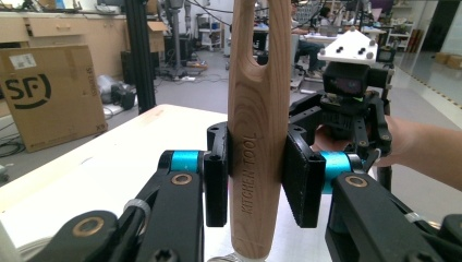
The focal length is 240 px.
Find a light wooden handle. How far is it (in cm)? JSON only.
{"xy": [258, 83], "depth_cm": 8.5}
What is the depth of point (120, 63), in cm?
312.6
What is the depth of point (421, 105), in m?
2.886
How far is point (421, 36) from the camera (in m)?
4.638
